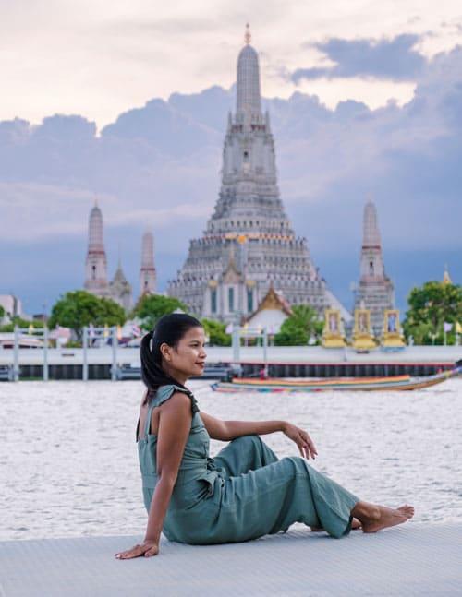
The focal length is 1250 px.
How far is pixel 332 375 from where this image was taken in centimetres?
6844

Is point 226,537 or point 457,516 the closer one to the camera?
point 226,537

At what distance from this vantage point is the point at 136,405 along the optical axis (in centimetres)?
3600

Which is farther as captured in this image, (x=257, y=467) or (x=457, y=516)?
(x=457, y=516)

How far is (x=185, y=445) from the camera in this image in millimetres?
6430

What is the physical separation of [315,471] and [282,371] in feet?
196

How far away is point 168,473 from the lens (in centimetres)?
632

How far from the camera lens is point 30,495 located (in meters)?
12.7

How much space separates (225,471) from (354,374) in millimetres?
60629

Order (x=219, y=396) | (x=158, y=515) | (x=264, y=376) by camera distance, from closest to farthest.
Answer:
(x=158, y=515)
(x=219, y=396)
(x=264, y=376)

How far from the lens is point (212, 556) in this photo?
619 centimetres

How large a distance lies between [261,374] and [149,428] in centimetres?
5147

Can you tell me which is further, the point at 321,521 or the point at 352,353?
the point at 352,353

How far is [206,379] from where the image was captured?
60156 mm

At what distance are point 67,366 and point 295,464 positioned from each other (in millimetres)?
60028

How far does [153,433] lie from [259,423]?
2.12ft

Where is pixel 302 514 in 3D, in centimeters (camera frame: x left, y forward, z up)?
(-38, 660, -114)

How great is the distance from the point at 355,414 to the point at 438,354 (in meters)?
38.9

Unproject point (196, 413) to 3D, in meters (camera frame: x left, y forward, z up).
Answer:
(0.18, 6.52, -0.60)

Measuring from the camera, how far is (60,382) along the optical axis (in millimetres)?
60156

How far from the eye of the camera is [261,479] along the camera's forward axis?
21.5 ft

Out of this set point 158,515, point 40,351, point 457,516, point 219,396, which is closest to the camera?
point 158,515

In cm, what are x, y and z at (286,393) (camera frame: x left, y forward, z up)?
(-216, 4828, -368)
